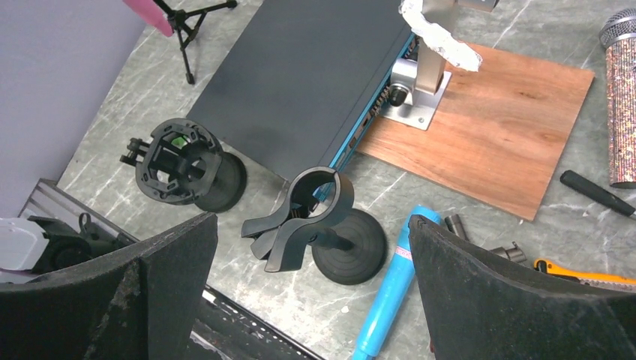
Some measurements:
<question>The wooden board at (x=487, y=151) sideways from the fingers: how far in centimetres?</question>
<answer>right by 22.9 centimeters</answer>
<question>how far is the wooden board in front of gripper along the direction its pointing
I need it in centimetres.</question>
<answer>23.4 centimeters</answer>
